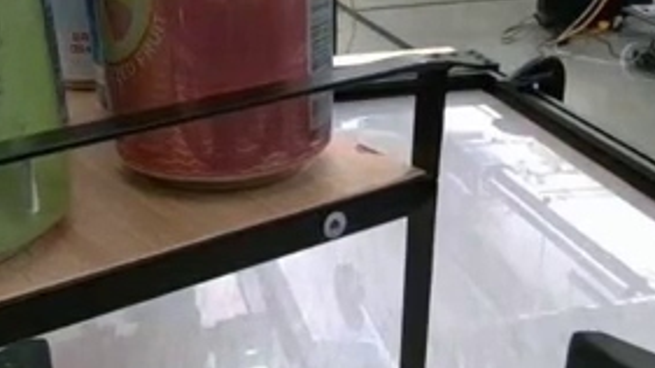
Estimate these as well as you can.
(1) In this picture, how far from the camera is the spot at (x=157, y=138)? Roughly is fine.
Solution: 8 in
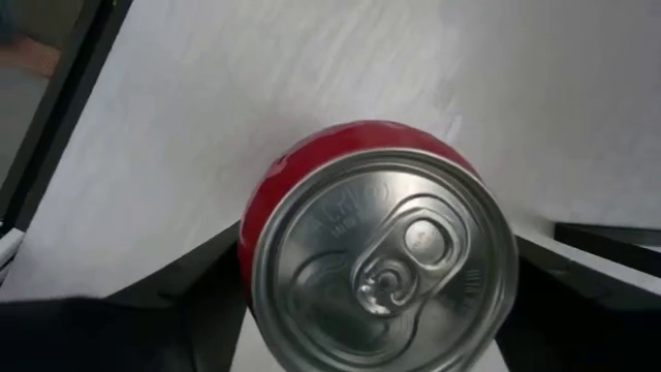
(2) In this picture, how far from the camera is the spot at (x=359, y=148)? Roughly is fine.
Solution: 3 in
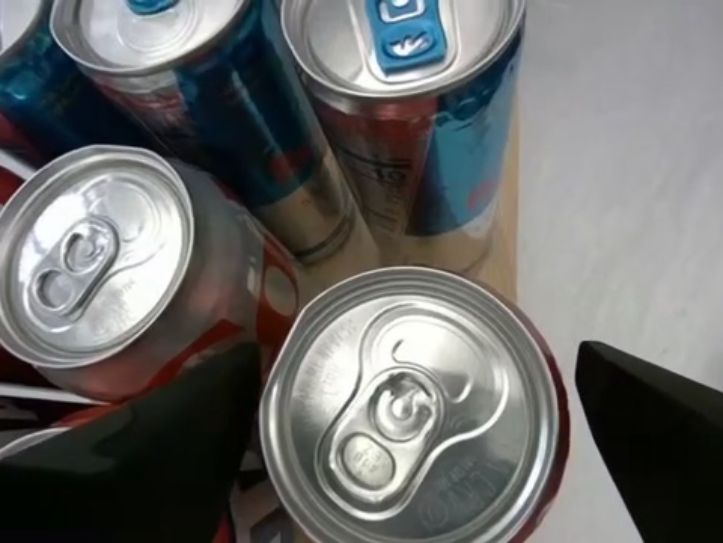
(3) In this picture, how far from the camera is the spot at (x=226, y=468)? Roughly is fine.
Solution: 4 in
